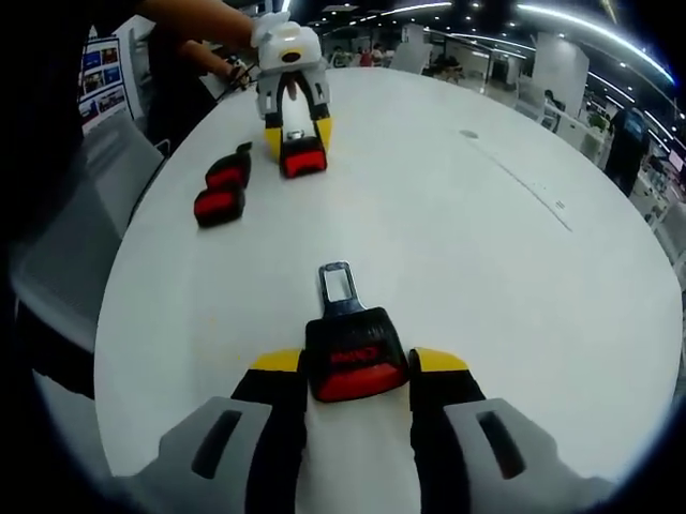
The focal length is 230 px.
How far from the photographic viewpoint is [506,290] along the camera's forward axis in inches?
6.03

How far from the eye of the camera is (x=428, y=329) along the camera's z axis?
0.14 meters

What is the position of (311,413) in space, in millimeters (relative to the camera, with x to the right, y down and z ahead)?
(-22, 94, 106)

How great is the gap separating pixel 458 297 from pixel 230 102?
3.761 ft

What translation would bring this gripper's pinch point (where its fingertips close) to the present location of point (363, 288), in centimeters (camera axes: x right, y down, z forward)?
(0.6, -3.6, 3.7)

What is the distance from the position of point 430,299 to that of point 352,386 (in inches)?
3.48

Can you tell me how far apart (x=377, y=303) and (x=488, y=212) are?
0.17 m

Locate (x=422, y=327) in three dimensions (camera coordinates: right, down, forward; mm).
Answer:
(49, 50, 141)

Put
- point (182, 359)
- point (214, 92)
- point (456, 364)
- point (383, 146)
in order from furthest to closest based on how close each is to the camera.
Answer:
1. point (214, 92)
2. point (383, 146)
3. point (182, 359)
4. point (456, 364)

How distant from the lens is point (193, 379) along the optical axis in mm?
114

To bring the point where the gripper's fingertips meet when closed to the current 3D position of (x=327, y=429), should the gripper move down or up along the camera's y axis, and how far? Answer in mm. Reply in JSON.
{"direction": "down", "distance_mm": 40}

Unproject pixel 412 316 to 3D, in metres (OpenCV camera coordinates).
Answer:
(0.043, 0.044, 0.147)

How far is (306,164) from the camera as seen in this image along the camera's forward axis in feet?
0.80

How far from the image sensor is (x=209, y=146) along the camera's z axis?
0.39 m

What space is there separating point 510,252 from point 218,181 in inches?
12.72

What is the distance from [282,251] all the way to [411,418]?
0.525 feet

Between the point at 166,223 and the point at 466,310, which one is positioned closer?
the point at 466,310

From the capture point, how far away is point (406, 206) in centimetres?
22.2

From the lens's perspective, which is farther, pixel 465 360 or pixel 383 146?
pixel 383 146

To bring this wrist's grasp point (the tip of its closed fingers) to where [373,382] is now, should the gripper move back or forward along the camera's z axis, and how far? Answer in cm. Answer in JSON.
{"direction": "back", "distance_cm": 3.1}

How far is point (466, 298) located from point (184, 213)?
32.8cm

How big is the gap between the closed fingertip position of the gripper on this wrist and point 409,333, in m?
0.04

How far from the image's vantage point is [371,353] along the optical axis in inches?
3.95

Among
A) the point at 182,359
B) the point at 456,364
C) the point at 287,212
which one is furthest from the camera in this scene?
the point at 287,212

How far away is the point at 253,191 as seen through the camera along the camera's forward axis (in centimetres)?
25.2

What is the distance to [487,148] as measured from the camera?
320 mm
